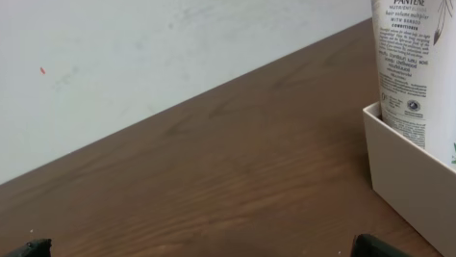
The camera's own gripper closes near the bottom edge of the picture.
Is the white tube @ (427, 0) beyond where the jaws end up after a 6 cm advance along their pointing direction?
Yes
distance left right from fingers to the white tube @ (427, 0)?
12.2 cm right.
